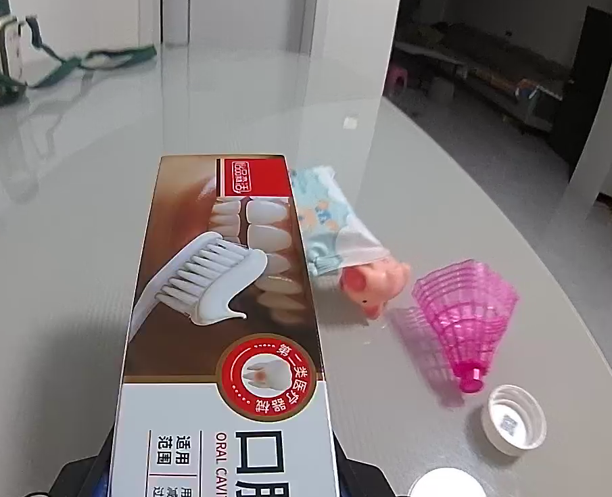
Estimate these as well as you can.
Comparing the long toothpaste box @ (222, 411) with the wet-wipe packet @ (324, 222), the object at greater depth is the wet-wipe packet.
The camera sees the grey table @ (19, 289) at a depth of 21.7 centimeters.
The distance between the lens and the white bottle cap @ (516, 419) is 20.6 centimeters.
